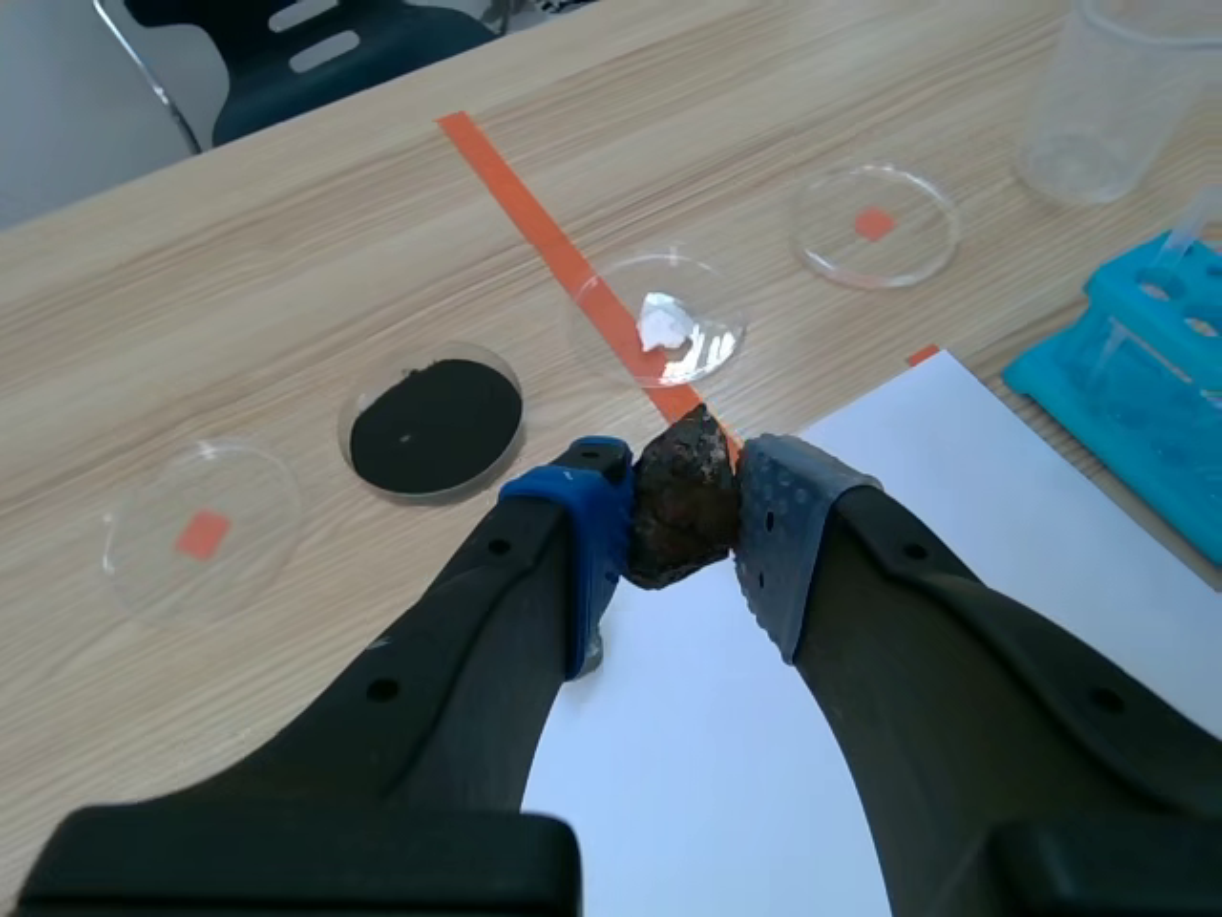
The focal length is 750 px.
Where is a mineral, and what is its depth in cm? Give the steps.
Pixel: (682, 526)
Edges: (634, 493), (739, 503)
Size in pixels = sqrt((739 - 634)^2 + (503 - 493)^2) = 105 px
Real size ≈ 1.9 cm
Depth = focal length * real size / size in pixels = 750 * 1.9 / 105 = 13.6 cm
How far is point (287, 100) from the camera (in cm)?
97.9
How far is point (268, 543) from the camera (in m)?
0.328
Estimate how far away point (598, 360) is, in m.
0.371
